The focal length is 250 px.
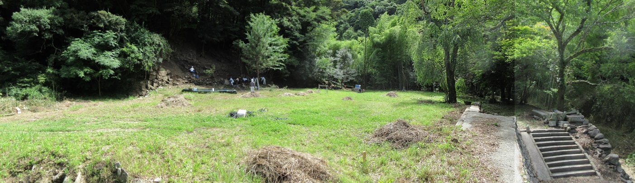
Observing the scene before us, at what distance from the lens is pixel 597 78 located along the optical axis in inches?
392

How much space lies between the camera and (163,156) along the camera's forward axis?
435 centimetres

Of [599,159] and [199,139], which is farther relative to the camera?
[599,159]

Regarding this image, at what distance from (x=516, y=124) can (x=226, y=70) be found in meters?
19.3

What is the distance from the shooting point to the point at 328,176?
12.3 feet

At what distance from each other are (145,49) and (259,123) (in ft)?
32.6

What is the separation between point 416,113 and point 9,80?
51.6ft

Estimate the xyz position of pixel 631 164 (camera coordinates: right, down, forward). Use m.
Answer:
(9.63, 2.24, 7.67)

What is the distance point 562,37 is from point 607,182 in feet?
18.0

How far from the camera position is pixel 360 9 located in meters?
41.7

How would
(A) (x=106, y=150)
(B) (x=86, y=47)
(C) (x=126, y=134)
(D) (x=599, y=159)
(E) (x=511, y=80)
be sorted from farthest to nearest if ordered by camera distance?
(E) (x=511, y=80)
(B) (x=86, y=47)
(D) (x=599, y=159)
(C) (x=126, y=134)
(A) (x=106, y=150)

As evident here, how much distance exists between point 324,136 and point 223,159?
2.51 meters

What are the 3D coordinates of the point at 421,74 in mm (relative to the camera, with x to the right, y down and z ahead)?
(5921, -983, 14273)

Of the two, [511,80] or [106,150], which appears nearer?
[106,150]

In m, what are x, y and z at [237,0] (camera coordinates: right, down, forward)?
(-6.70, -7.65, 21.02)

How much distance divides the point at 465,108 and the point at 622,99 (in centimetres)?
490

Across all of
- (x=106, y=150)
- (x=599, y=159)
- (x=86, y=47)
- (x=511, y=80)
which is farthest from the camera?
(x=511, y=80)

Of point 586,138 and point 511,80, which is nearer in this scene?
point 586,138

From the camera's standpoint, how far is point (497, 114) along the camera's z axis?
9.58m

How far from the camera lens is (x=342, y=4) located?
1068 inches

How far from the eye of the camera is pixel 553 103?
12.1 meters

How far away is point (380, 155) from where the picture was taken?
4.93 meters

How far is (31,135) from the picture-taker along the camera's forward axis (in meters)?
5.07
